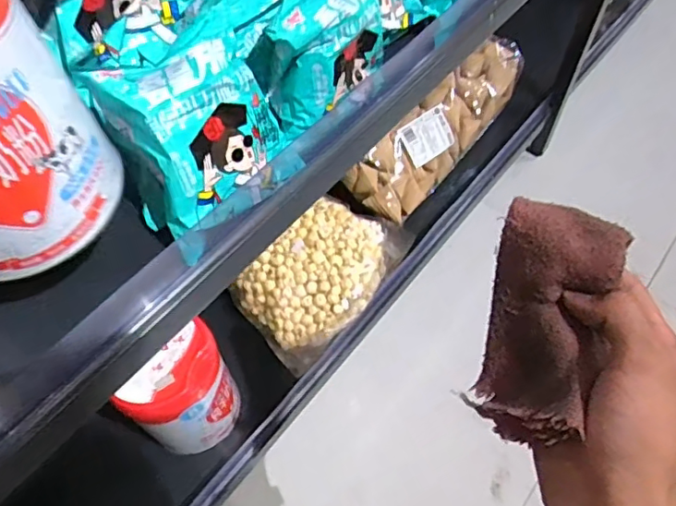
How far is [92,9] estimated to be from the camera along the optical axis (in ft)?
1.293

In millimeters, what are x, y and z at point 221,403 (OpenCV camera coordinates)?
(-147, 190, 697)

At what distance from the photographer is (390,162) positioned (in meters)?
0.900

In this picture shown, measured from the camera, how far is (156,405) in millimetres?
603

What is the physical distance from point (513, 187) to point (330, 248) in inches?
23.71

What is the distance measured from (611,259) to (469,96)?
2.369ft

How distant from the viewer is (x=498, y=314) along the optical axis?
332 mm

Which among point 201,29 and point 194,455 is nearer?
point 201,29

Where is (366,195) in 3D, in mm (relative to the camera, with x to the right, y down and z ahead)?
(46, -95, 911)

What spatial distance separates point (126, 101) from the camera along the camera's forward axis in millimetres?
340

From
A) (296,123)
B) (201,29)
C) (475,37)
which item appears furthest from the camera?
(475,37)

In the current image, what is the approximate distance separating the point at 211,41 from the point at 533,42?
87.8 cm

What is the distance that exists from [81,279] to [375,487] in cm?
59.3

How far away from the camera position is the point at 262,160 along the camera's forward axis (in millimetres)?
414

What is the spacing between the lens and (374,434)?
0.872 metres

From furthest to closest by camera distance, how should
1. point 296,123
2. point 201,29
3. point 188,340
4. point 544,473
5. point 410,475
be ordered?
1. point 410,475
2. point 188,340
3. point 296,123
4. point 201,29
5. point 544,473

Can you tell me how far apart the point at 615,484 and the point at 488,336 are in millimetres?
108

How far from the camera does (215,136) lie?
1.253 ft

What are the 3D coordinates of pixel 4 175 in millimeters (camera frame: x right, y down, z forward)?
(-167, -39, 277)

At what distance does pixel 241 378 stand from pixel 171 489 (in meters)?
0.174

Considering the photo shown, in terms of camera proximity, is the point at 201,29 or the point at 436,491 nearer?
the point at 201,29

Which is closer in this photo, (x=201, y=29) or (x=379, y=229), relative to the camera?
(x=201, y=29)

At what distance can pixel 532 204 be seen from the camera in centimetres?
31.1
